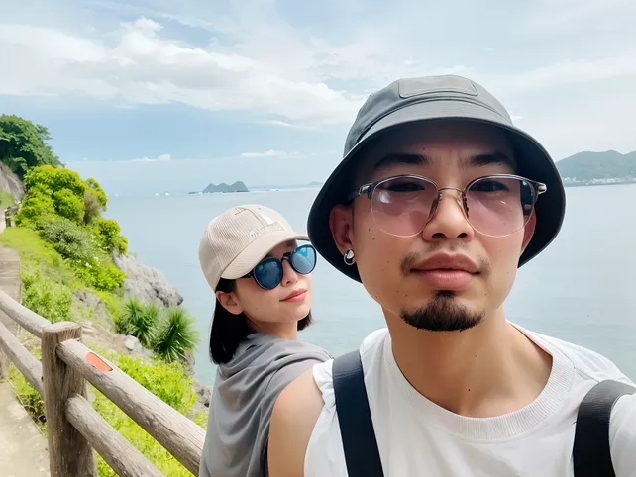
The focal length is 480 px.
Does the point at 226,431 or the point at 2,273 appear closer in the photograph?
the point at 226,431

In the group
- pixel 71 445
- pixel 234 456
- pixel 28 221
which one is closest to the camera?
pixel 234 456

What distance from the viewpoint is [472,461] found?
0.78 meters

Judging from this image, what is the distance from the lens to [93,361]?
262cm

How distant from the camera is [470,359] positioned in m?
0.88

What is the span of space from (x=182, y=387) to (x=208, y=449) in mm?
6358

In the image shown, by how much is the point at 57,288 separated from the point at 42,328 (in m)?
8.72

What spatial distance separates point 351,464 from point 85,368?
2.28 metres

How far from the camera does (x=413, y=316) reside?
826mm

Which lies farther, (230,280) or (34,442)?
(34,442)

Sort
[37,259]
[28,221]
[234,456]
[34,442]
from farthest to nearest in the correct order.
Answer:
1. [28,221]
2. [37,259]
3. [34,442]
4. [234,456]

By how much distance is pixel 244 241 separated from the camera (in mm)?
1482

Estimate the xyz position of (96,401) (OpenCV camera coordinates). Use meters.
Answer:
(-2.24, 1.65, 4.76)

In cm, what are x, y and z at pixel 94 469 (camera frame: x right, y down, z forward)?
(-148, 153, 312)

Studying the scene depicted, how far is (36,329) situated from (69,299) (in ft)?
24.2

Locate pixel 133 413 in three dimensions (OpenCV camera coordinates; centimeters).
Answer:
(-80, 76, 205)

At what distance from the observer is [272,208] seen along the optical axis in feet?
5.68

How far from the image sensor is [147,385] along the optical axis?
6536 millimetres

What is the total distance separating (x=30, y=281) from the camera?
10705mm

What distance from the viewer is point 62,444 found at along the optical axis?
2.98 meters

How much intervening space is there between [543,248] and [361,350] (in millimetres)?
454

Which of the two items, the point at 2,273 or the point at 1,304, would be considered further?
the point at 2,273

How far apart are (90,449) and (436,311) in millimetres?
3090
